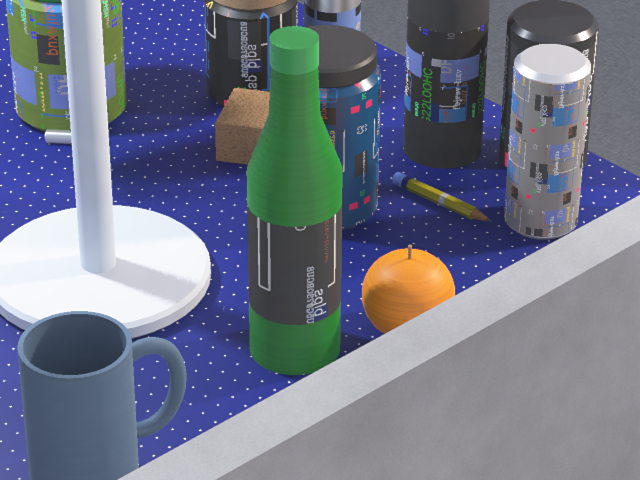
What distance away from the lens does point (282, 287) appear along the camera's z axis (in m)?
1.312

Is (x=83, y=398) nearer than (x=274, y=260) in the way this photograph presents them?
Yes

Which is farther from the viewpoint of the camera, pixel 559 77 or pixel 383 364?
pixel 559 77

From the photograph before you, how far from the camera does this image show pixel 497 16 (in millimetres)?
3256

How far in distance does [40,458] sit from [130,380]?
2.83 inches

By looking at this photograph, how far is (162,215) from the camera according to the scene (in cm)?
148.3

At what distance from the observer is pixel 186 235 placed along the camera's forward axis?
1461 mm

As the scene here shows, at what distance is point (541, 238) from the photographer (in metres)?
1.481

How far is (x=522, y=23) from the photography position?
149.9 cm

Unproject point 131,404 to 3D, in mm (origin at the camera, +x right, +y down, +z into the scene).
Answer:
(-111, 97, 1219)

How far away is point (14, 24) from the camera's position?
61.58 inches

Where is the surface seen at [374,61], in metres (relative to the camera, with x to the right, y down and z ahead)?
(0.038, -0.123, 1.437)

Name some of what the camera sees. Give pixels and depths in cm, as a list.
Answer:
- pencil [438,197]: 151.7 cm
- mug [89,405]: 119.0 cm

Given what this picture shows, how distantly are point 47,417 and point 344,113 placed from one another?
0.348 meters

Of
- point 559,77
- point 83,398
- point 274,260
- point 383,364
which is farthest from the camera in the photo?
point 559,77

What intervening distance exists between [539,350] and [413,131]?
83.8cm

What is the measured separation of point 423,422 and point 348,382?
1.51 inches

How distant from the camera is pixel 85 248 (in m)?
1.413
